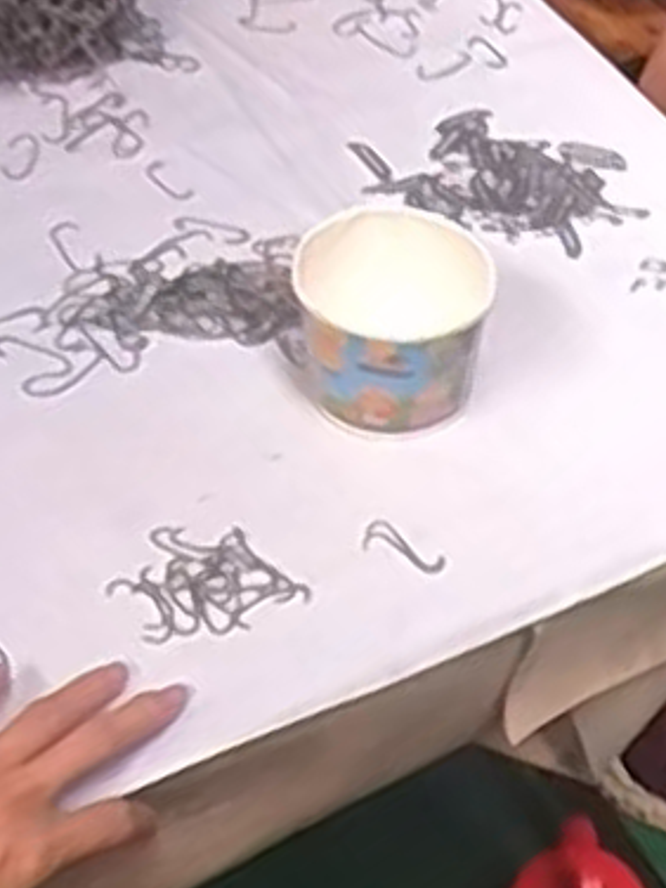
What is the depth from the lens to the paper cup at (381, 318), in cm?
71.5
